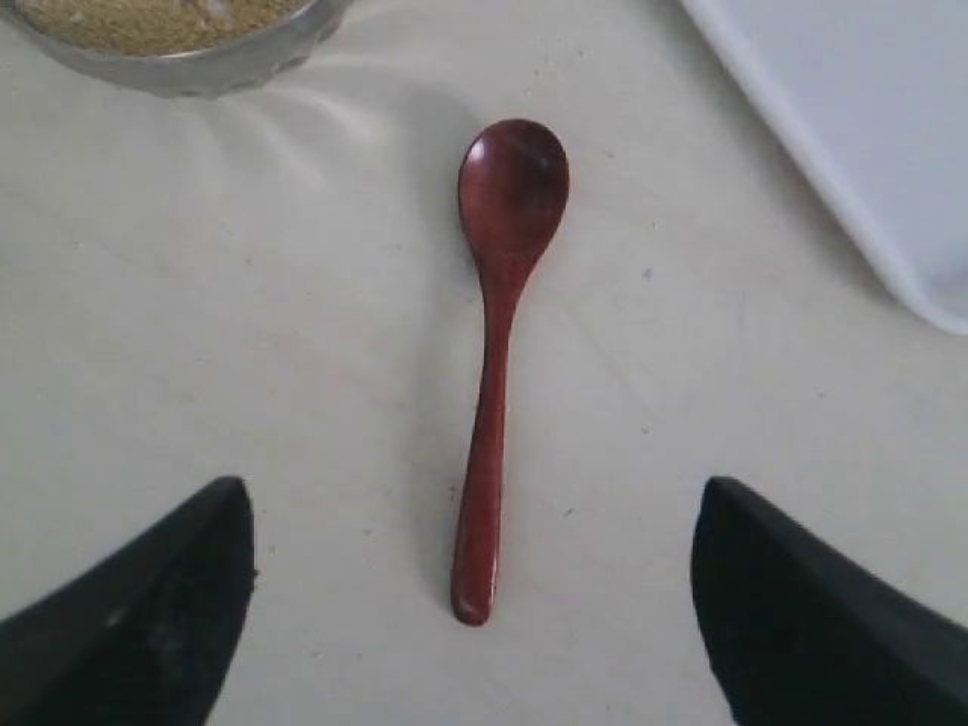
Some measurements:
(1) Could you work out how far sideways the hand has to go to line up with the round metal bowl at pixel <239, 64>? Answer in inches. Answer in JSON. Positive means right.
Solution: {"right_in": -3}
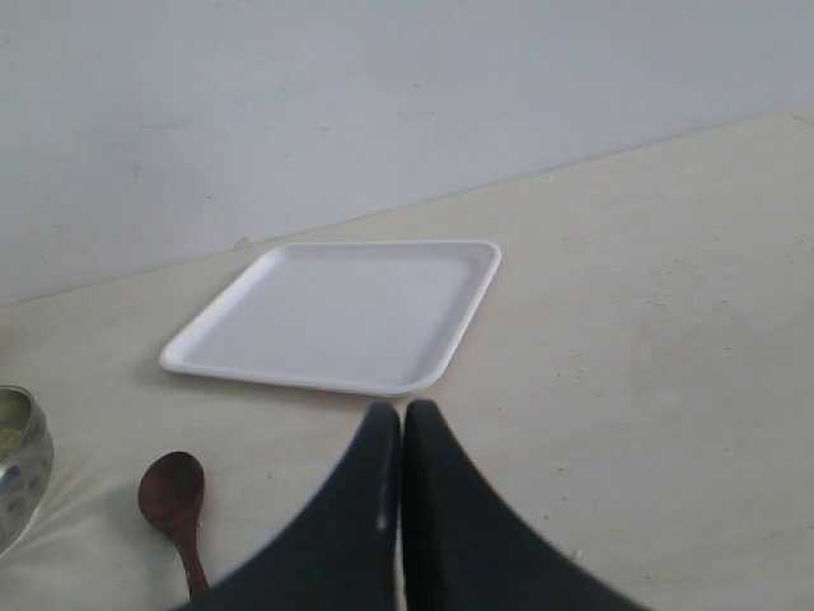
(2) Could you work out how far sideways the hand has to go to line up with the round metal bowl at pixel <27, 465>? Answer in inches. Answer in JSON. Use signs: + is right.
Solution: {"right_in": -9}
